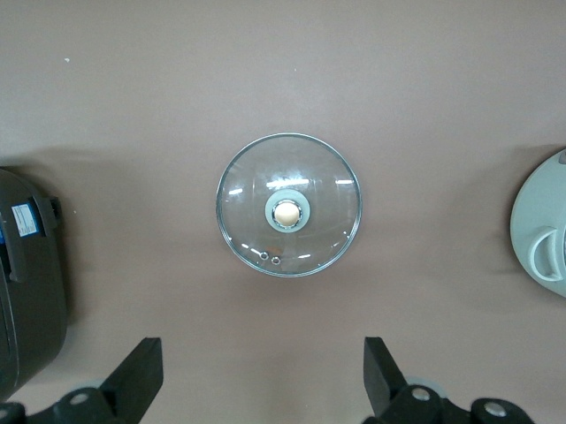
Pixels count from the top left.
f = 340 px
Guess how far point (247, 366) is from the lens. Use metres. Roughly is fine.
About 0.61 m.

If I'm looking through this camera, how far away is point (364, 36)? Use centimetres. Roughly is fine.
About 51 cm.

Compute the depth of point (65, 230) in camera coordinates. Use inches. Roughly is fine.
About 23 in.

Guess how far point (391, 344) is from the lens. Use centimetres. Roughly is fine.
About 60 cm.

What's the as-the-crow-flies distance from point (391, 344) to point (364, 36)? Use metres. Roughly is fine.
About 0.51 m.

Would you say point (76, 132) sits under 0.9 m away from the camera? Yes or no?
Yes.

